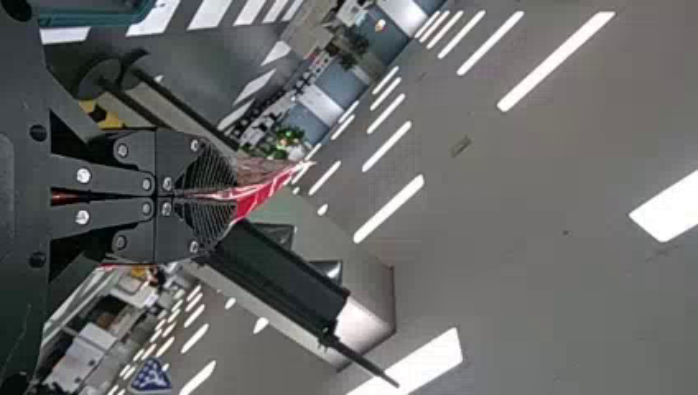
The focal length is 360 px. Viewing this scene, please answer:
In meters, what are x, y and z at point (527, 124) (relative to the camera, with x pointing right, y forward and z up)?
(1.640, 3.267, 0.660)

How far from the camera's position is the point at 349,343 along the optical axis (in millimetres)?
2912

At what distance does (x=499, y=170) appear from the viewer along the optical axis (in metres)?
3.127

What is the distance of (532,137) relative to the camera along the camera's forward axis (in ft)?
10.043

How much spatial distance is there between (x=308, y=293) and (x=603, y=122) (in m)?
2.343

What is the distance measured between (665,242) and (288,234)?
1.829m

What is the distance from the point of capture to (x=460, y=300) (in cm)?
246.6

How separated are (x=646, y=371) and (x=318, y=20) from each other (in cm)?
721.3

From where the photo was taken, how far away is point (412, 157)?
16.732 feet

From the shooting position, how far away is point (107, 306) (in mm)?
9605

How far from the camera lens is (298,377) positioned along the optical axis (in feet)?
11.869

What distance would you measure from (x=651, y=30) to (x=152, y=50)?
3.772 m

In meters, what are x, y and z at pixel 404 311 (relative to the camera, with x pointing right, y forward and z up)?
(0.446, 2.895, -0.943)

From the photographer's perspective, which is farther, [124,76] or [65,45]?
[124,76]

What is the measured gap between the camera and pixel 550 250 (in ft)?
6.983

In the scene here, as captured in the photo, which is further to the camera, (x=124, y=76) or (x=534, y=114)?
(x=534, y=114)

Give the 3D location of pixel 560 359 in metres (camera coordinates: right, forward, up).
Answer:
(0.996, 1.667, -0.773)

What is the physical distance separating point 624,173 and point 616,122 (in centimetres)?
52.7

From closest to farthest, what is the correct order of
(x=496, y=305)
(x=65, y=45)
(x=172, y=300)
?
(x=65, y=45) < (x=496, y=305) < (x=172, y=300)

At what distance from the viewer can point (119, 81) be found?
2380 millimetres

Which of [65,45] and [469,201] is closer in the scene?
[65,45]

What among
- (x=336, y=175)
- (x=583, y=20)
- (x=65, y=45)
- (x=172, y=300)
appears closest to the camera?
(x=65, y=45)

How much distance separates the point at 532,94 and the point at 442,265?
2020mm
